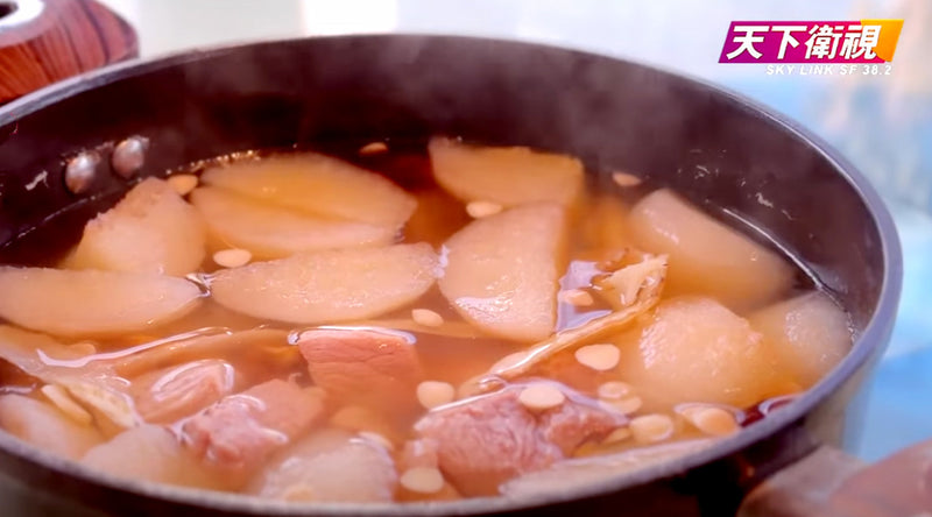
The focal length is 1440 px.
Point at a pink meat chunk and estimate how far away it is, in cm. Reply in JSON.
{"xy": [508, 437], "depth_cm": 34.3}
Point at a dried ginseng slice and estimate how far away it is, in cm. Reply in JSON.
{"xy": [588, 328], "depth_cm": 38.5}
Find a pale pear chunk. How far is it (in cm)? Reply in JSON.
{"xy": [330, 283], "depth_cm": 40.2}
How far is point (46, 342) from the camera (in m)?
0.384
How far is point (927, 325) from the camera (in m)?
0.527
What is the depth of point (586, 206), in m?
0.449
